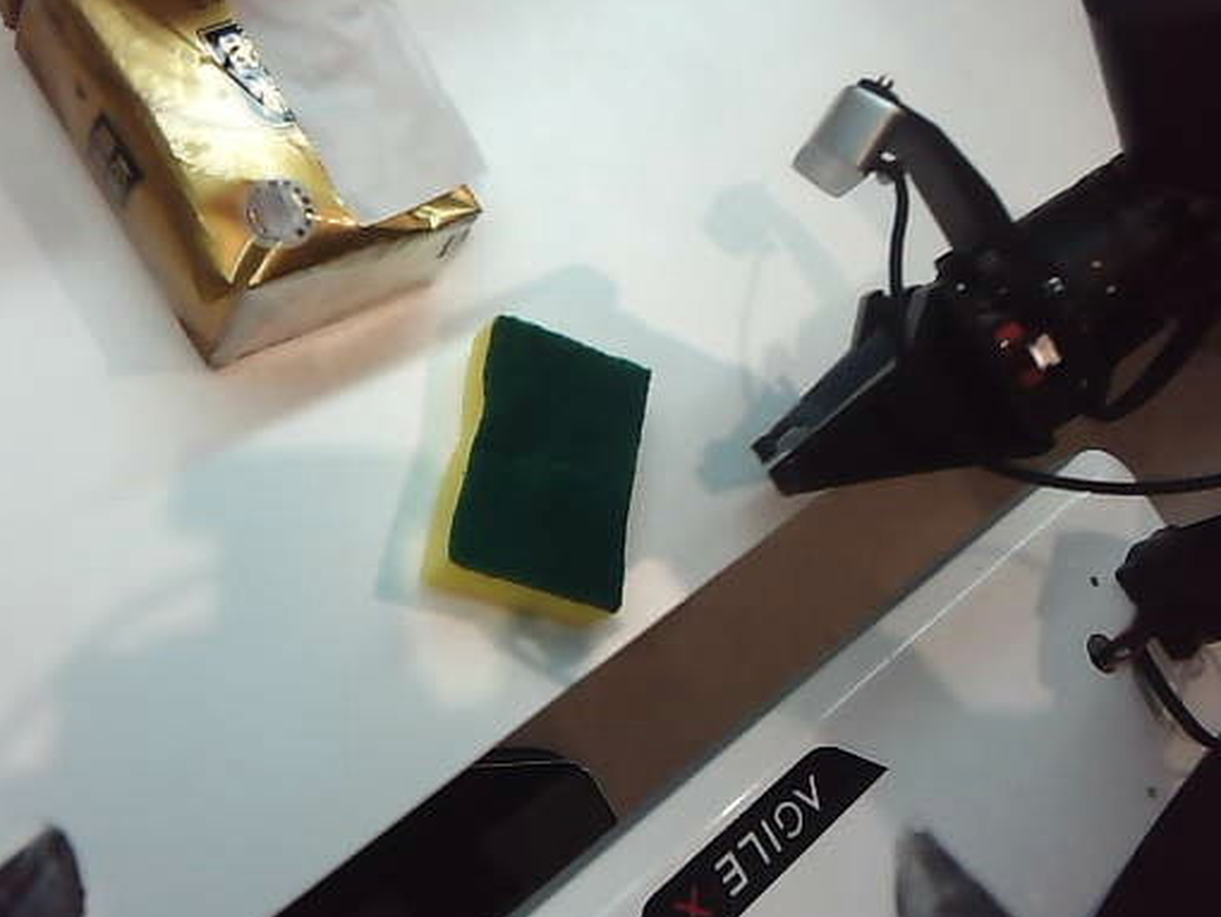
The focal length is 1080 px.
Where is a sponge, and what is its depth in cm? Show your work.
Position in the image: (530, 523)
Endpoints: (516, 607), (577, 343)
Size in the image = √((577 - 516)² + (607 - 343)²) = 271 px
Actual size ≈ 10.6 cm
Depth = focal length · actual size / size in the image = 1080 · 10.6 / 271 = 42.2 cm
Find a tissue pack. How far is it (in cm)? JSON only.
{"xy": [183, 128], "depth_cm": 34.8}
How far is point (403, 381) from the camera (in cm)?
41.9
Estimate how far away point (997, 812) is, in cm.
48.5
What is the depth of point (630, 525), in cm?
44.5
